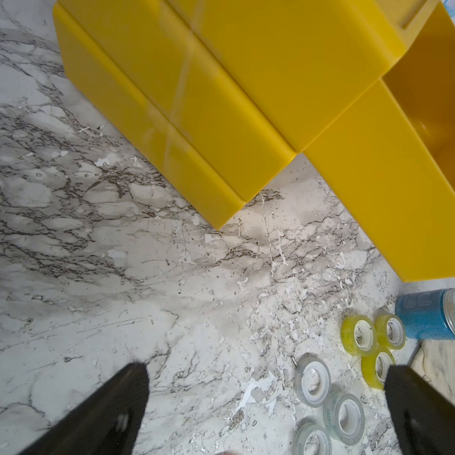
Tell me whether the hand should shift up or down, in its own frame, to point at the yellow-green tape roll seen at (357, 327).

Down.

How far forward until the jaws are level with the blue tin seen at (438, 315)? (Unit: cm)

Roughly 19.7cm.

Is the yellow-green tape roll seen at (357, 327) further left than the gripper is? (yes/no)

No.

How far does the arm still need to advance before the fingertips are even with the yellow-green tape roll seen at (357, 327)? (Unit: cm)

Roughly 19.3cm.

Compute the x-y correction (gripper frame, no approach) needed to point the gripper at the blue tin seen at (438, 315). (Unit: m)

0.232m to the right, then 0.160m down.

